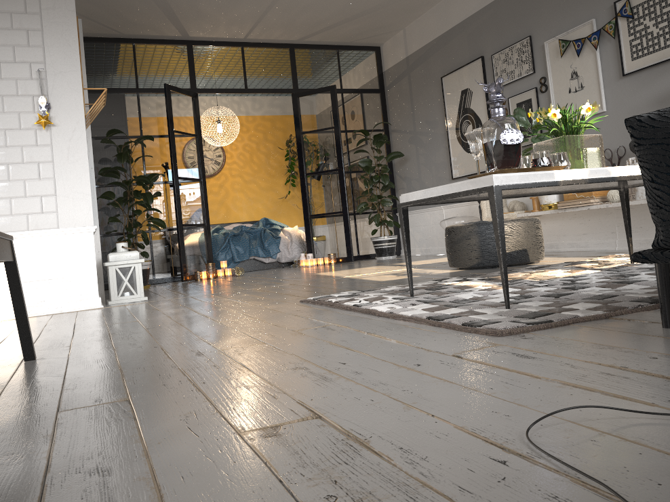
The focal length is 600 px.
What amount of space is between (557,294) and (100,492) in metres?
2.00

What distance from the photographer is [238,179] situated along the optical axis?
10.3 meters

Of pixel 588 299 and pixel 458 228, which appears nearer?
pixel 588 299

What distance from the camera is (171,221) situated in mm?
7286

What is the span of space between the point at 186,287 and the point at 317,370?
4534 millimetres

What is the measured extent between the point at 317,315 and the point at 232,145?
319 inches

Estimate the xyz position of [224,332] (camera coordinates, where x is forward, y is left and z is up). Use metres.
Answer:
(2.42, 0.44, -0.33)

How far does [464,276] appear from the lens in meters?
3.68

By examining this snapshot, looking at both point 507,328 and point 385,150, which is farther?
point 385,150

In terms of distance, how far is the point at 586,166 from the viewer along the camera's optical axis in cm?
266

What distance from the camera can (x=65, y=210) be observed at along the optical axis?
168 inches

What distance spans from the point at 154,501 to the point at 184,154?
6601 millimetres

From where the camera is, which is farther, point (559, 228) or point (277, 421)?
point (559, 228)

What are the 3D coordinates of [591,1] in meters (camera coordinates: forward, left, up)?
(4.96, -2.17, 2.11)

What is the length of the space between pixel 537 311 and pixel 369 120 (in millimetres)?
6622

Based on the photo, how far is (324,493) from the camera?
31.7 inches

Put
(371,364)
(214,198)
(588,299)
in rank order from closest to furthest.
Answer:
1. (371,364)
2. (588,299)
3. (214,198)

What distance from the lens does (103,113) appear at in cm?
700

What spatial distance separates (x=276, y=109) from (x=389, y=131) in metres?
2.95

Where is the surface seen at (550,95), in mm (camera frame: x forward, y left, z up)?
(5525, -2007, 1453)

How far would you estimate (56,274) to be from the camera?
4.26 metres

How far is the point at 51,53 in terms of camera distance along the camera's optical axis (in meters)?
4.24

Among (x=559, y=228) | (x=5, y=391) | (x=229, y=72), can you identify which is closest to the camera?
(x=5, y=391)
